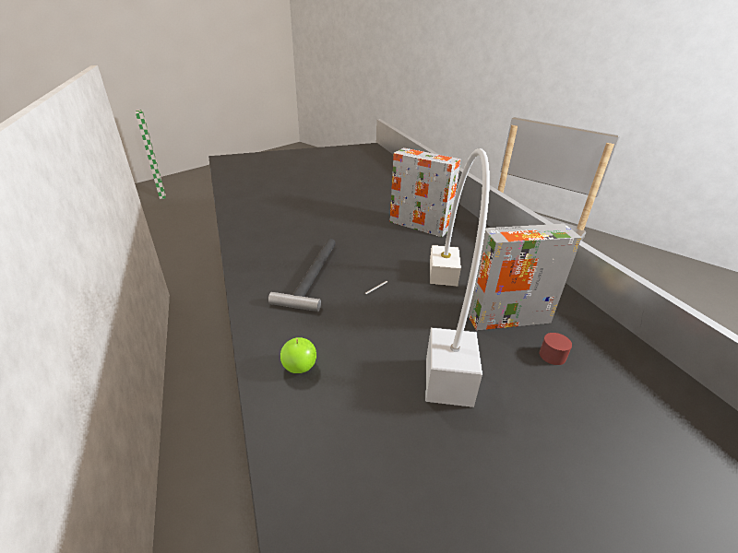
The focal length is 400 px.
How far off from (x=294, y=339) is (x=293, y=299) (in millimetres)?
165

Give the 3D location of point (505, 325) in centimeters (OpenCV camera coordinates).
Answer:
(28.1, 10.2, 83.0)

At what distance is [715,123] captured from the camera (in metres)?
2.136

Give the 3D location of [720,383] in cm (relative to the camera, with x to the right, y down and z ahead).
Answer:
(60.3, 18.4, 68.9)

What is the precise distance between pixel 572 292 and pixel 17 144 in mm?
1187

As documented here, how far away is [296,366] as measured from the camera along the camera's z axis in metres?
0.685

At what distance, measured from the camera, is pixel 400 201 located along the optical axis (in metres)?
1.176

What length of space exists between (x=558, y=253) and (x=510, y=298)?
0.394 ft

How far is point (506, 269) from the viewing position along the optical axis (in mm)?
748

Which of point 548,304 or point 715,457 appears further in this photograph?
point 548,304

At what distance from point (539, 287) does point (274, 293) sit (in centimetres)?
54.4

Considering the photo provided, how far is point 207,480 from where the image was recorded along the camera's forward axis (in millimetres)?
1239

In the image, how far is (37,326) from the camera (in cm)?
70.4

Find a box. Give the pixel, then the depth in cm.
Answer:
[521,275], 76.2 cm

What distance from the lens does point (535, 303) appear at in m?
0.809

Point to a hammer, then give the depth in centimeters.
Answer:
(304, 285), 90.2 centimeters

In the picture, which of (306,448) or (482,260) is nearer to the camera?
(306,448)

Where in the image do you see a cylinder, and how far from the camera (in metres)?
(555,348), 0.731 metres

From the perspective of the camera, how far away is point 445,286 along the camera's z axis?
37.58 inches

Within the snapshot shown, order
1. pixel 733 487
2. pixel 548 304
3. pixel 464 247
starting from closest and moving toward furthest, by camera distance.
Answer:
pixel 733 487 → pixel 548 304 → pixel 464 247
